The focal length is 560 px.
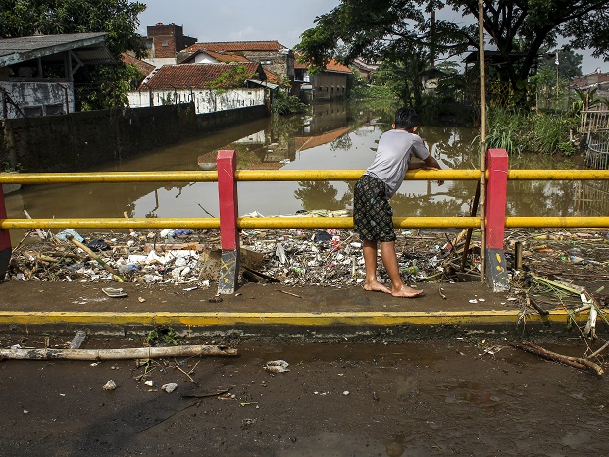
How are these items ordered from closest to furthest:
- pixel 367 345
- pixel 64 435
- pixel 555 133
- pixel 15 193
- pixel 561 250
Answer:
pixel 64 435
pixel 367 345
pixel 561 250
pixel 15 193
pixel 555 133

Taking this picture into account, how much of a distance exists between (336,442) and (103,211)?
29.4 feet

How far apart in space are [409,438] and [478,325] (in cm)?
128

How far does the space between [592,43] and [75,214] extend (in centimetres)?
2391

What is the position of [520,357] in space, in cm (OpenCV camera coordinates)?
(141, 84, 369)

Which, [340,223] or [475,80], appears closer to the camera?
[340,223]

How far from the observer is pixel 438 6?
84.8ft

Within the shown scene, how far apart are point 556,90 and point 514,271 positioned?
21.7 m

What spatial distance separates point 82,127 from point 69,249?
40.1 feet

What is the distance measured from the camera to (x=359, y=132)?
27.0m

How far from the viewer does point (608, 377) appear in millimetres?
3416

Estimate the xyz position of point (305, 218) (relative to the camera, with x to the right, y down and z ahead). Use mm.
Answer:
(8, -82, 4481)

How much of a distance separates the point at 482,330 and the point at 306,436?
1.62 metres

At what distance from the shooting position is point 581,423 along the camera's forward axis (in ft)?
9.72

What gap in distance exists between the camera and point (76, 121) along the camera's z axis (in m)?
16.7

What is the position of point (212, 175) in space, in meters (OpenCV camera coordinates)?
(-0.72, -0.41, 4.36)

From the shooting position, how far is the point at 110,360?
12.0 feet

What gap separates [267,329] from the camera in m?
3.92

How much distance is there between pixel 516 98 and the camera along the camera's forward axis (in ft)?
75.4

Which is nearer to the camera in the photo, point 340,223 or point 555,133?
point 340,223

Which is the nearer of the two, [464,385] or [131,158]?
[464,385]

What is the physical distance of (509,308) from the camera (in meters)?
3.96

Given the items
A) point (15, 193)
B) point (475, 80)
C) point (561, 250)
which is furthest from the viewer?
point (475, 80)
